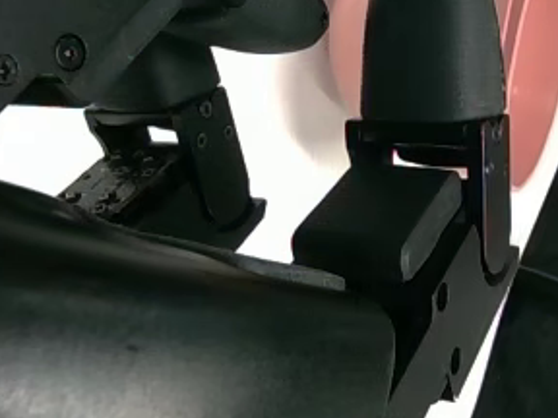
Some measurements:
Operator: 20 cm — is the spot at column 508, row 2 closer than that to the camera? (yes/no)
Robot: no
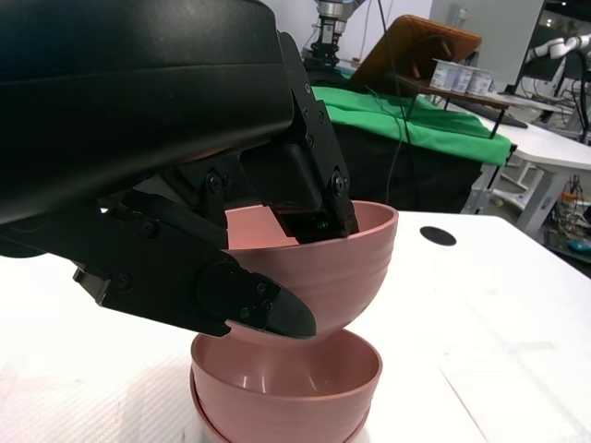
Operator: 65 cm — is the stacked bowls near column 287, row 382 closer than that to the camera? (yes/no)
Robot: yes
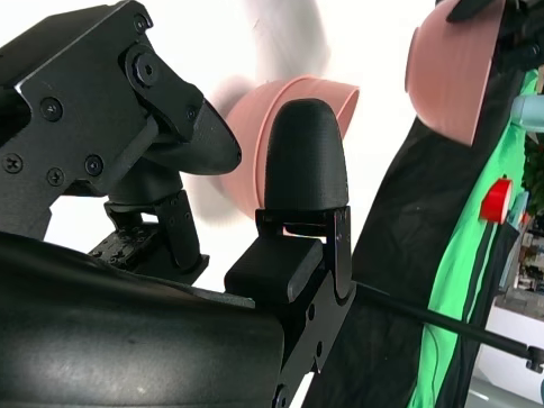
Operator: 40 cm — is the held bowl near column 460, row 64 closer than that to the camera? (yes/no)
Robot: yes
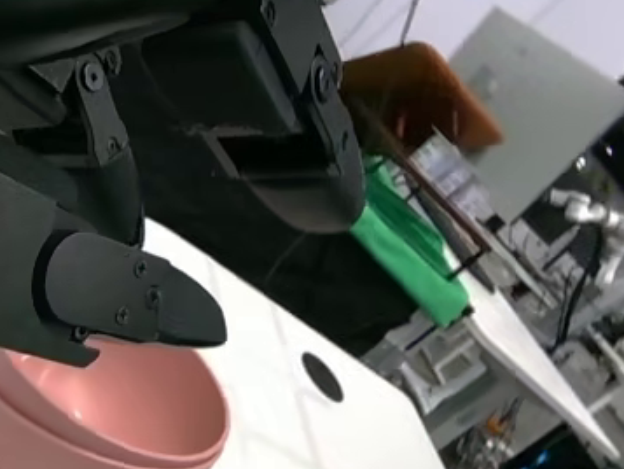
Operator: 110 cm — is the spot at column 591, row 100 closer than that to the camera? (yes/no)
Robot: no
